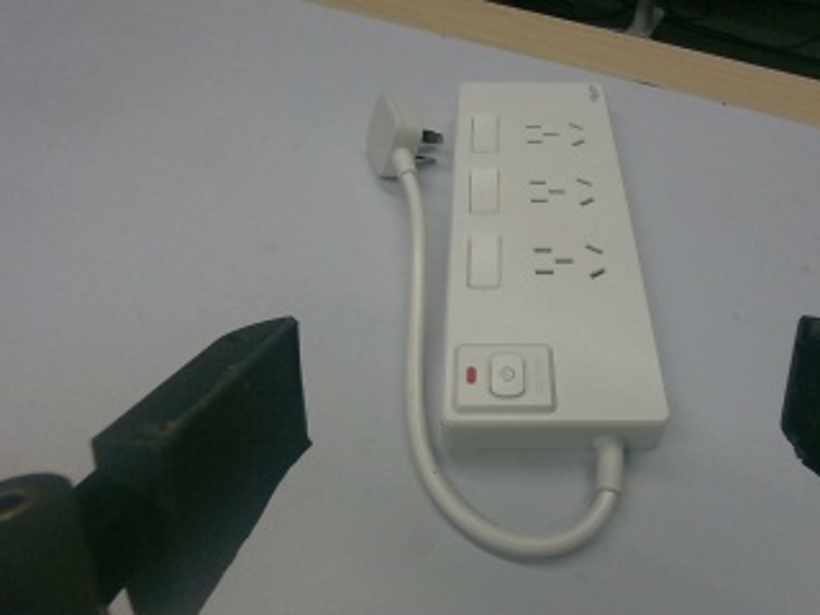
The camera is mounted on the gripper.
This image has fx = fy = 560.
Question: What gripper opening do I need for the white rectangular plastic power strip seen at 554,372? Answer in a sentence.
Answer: The true width of the white rectangular plastic power strip seen at 554,372 is 8.2 cm.

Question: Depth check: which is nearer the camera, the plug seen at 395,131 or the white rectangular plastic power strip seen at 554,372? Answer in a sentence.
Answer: When the plug seen at 395,131 and the white rectangular plastic power strip seen at 554,372 are compared by distance to the camera, the closer is the white rectangular plastic power strip.

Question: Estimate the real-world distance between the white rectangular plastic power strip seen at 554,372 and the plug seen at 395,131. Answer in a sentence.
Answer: The estimated distance from the plug seen at 395,131 to the white rectangular plastic power strip seen at 554,372 is 15.5 cm.

